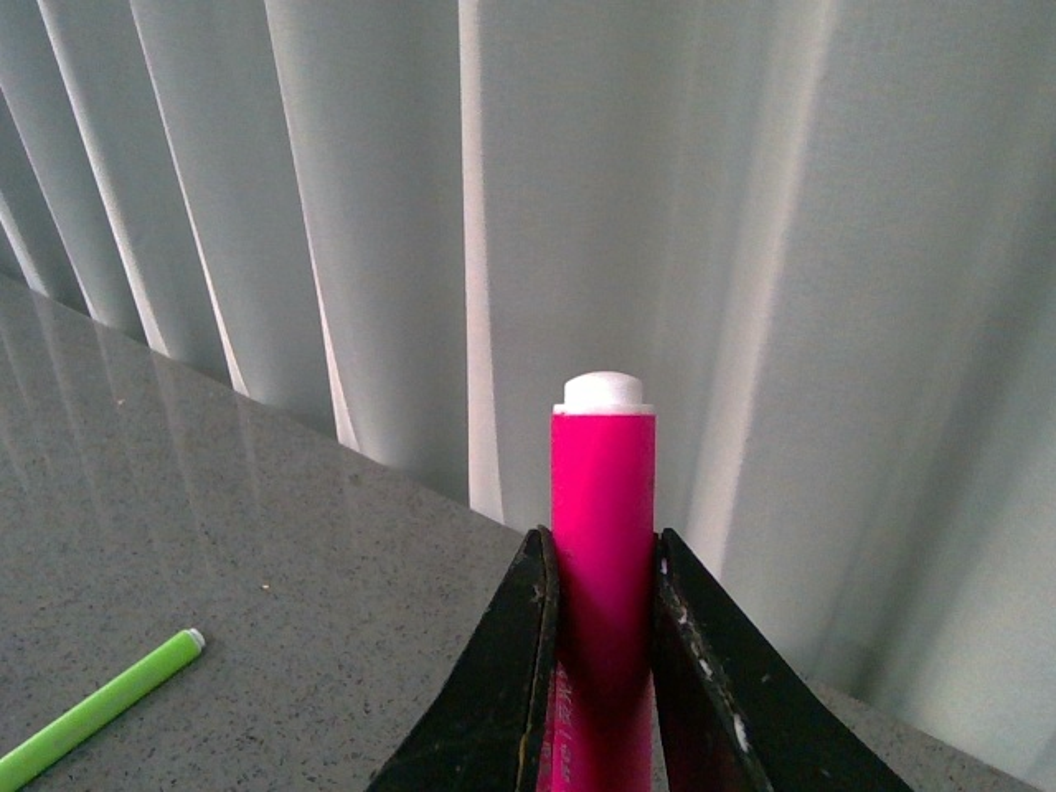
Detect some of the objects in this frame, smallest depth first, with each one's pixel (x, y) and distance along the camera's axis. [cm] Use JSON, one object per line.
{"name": "white curtain", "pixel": [819, 236], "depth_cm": 25.4}
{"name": "green marker", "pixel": [63, 735], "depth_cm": 30.6}

